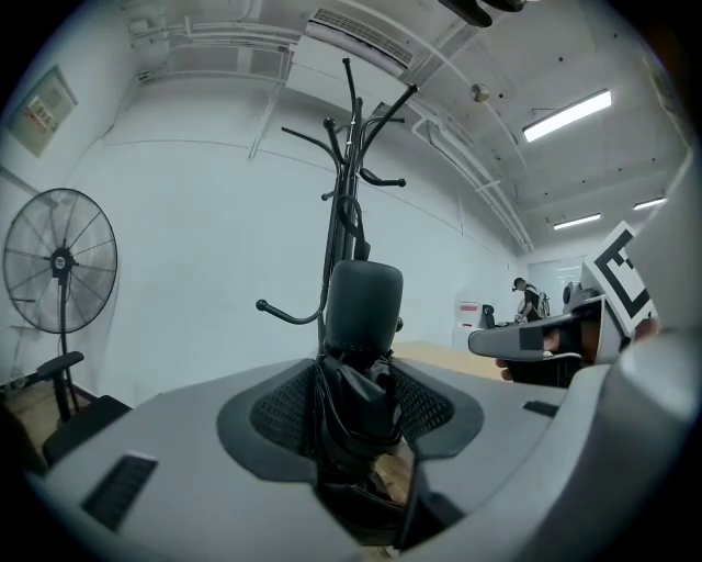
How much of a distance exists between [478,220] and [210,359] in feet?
13.378

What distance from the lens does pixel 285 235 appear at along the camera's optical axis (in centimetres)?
109.3

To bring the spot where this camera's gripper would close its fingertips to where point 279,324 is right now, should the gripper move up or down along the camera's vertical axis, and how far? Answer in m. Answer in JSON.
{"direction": "down", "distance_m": 0.242}

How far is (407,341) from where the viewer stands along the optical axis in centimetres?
149.5

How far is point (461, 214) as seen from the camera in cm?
226.2

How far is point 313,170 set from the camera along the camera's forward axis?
4.037ft

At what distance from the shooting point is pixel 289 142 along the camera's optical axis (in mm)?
1150

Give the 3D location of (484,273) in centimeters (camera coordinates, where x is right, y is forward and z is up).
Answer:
(234.0, 244.7, 9.7)

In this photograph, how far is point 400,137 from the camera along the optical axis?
6.035 ft

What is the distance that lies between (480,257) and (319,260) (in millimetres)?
2800

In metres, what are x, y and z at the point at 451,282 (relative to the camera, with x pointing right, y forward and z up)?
(1.287, 1.930, -0.041)

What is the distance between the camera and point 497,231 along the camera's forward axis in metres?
3.055

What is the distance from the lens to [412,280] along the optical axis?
5.296ft

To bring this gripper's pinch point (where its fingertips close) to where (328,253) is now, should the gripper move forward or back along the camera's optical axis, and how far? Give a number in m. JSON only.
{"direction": "forward", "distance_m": 0.208}

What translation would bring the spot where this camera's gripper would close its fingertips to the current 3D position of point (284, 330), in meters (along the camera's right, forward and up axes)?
(-0.446, 0.921, -0.289)

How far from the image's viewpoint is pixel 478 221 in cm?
257.0

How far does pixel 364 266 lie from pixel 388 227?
1569 millimetres

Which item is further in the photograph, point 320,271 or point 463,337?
point 463,337

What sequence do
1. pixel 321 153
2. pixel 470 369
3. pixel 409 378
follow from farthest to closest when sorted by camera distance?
pixel 321 153
pixel 470 369
pixel 409 378

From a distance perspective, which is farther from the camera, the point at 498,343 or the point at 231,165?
the point at 231,165

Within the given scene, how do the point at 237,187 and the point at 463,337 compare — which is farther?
the point at 463,337

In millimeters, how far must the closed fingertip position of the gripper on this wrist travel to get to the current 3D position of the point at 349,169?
377

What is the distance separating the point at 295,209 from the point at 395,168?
1.335 meters

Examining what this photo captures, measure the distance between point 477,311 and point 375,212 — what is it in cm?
166.7

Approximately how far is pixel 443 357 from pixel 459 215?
223.2 centimetres

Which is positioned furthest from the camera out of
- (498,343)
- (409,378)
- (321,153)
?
(321,153)

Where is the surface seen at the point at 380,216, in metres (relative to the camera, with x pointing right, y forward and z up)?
(0.279, 1.507, 0.597)
